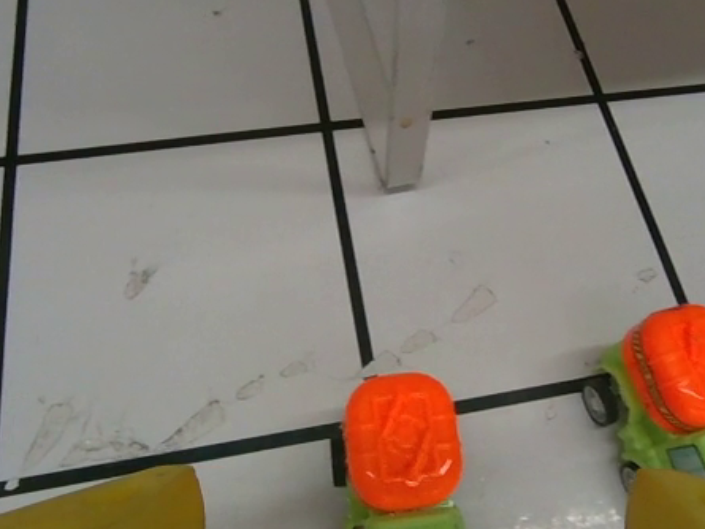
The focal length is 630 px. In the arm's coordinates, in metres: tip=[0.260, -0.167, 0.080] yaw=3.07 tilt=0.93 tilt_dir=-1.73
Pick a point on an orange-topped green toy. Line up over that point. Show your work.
Orange-topped green toy: pixel (406, 498)
Where the gripper would land: (390, 522)
Error right in the image ~ 0.003 m
Error up in the image ~ 0.005 m
Image right, in the arm's axes = (cos(yaw), sin(yaw)) = (cos(3.07), sin(3.07)) = (-0.997, 0.072)
Image up, in the arm's axes = (-sin(yaw), cos(yaw)) = (-0.072, -0.997)
Move = error right * image right + error up * image up = 0.003 * (-0.997, 0.072) + 0.005 * (-0.072, -0.997) = (-0.003, -0.005) m
Goal = tip + move = (0.260, -0.167) + (-0.003, -0.005) = (0.257, -0.172) m
Distance to move = sqrt((-0.003)**2 + (-0.005)**2) = 0.006 m
Already lined up (within 0.02 m)? 0.006 < 0.02, so yes
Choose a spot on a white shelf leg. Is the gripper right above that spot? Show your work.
White shelf leg: pixel (409, 76)
Where the gripper would land: (390, 522)
Error right in the image ~ 0.001 m
Error up in the image ~ 0.101 m
Image right, in the arm's axes = (cos(yaw), sin(yaw)) = (cos(3.07), sin(3.07)) = (-0.997, 0.072)
Image up, in the arm's axes = (-sin(yaw), cos(yaw)) = (-0.072, -0.997)
Move = error right * image right + error up * image up = 0.001 * (-0.997, 0.072) + 0.101 * (-0.072, -0.997) = (-0.008, -0.101) m
Goal = tip + move = (0.260, -0.167) + (-0.008, -0.101) = (0.252, -0.268) m
Distance to move = sqrt((-0.008)**2 + (-0.101)**2) = 0.101 m
Lined up (within 0.02 m)? 0.101 >= 0.02, so no
